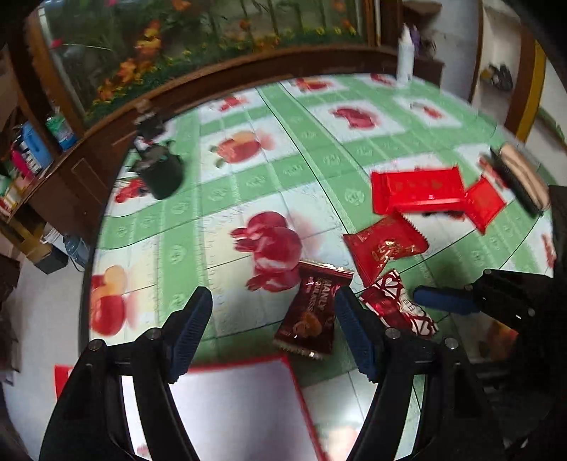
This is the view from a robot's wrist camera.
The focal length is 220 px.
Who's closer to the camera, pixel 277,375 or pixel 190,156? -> Pixel 277,375
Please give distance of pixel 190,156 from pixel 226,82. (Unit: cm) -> ~87.0 cm
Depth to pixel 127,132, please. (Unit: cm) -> ~89.7 cm
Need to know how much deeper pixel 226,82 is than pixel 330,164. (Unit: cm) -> ~64.5 cm
